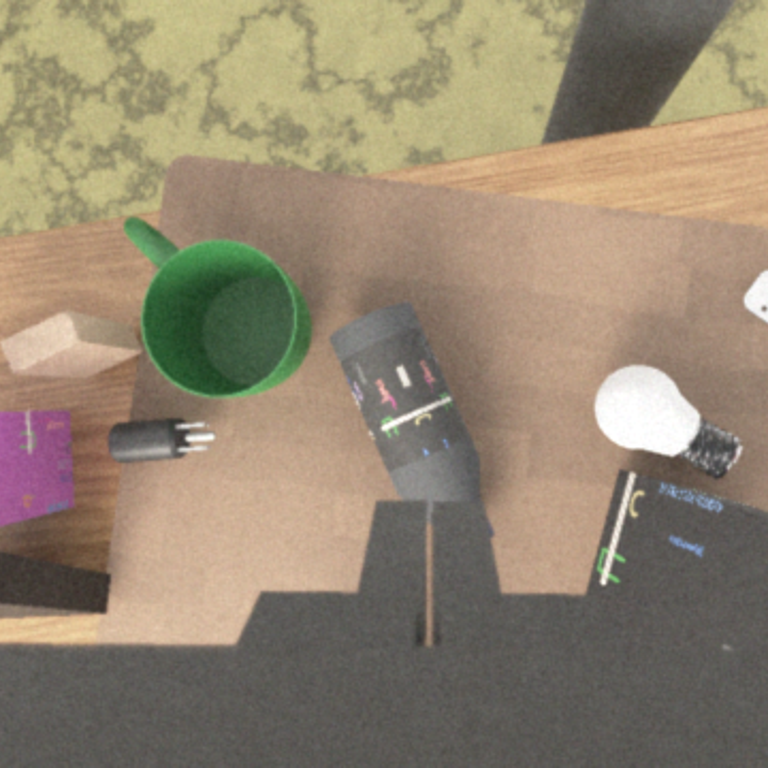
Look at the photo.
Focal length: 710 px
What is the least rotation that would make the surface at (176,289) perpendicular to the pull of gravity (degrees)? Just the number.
87
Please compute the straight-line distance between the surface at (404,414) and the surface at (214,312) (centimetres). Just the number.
13.5
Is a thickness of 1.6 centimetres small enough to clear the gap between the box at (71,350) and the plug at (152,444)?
Yes.
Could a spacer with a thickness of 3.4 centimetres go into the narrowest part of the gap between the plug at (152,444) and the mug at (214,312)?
No.
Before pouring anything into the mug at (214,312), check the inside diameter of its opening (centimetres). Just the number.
7.4
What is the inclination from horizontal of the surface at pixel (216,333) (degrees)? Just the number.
0
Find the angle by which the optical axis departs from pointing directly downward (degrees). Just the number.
6
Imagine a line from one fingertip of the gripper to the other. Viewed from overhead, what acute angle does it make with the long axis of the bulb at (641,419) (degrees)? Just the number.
31
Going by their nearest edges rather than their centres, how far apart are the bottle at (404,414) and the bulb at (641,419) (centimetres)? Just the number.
6.6
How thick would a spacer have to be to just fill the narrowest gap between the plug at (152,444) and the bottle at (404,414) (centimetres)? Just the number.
8.1
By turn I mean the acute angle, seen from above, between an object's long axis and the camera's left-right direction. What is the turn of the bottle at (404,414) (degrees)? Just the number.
66
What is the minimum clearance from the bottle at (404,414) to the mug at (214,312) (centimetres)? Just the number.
1.0
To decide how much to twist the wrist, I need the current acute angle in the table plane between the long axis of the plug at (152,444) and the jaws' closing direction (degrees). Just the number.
5
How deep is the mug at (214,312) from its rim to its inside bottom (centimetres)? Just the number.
6.4
